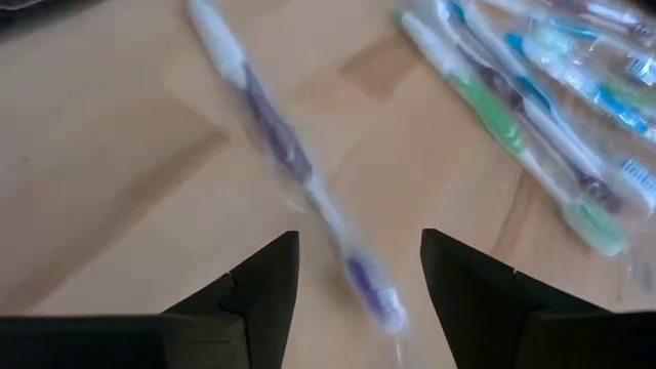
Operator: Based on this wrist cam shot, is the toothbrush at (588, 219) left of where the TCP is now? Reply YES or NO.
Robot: NO.
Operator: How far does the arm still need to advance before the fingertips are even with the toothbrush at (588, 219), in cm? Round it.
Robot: 7 cm.
